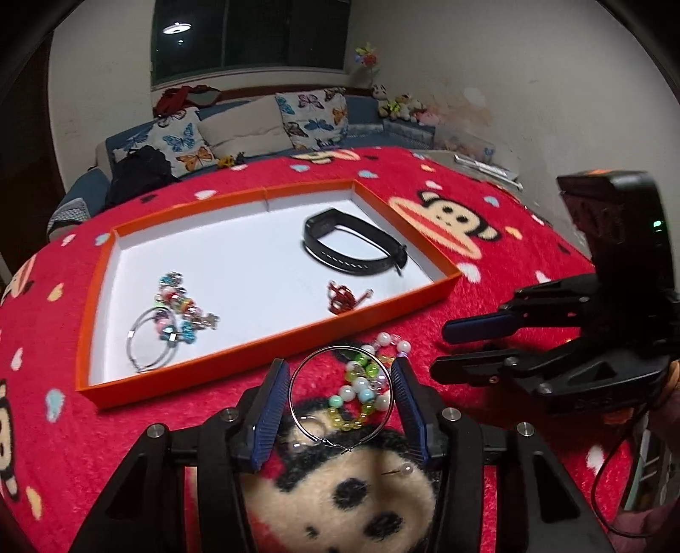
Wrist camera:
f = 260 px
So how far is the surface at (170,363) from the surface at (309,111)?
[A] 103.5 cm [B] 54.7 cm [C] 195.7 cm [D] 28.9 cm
C

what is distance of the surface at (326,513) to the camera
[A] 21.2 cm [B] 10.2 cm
B

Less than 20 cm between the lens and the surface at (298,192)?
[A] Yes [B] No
B

